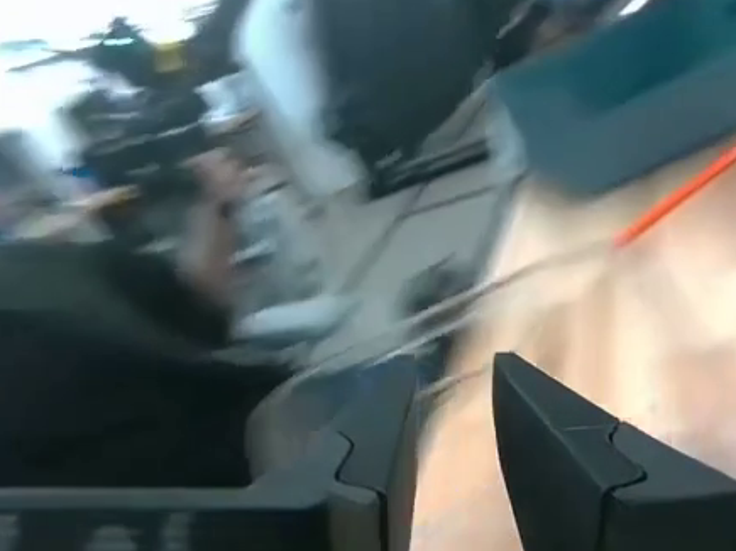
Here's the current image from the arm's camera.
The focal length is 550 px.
| far object point (574, 333) vs point (714, 462) | point (574, 333) |
| point (574, 333) ↔ point (660, 218) distance | 14.6 cm |
| measured depth of point (148, 435) | 68.7 cm |
